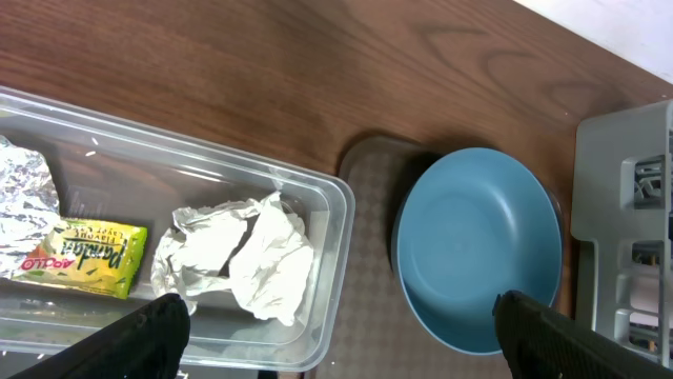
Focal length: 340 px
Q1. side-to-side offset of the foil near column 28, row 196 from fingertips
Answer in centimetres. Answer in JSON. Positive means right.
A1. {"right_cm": -22.8}

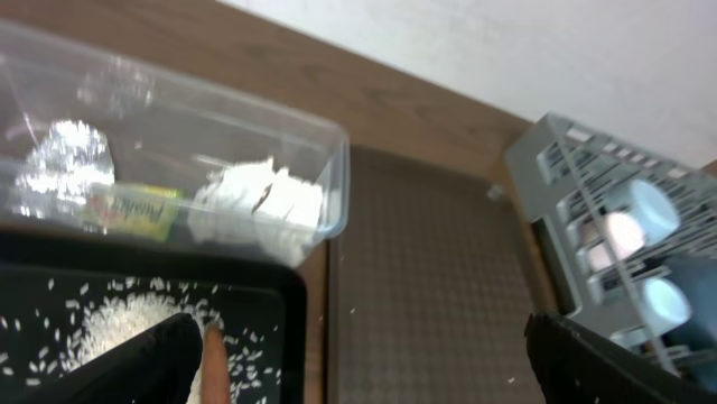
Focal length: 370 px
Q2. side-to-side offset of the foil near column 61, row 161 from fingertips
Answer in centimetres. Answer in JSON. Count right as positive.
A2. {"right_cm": -27.1}

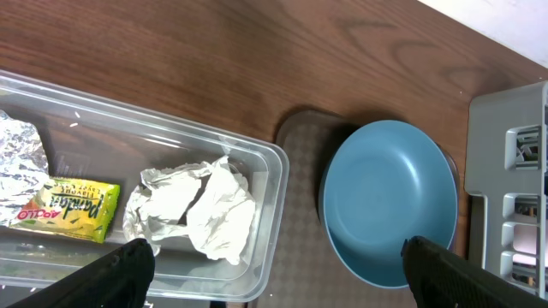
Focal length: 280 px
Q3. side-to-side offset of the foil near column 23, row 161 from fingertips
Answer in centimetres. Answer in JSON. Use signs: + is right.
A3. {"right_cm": -22.8}

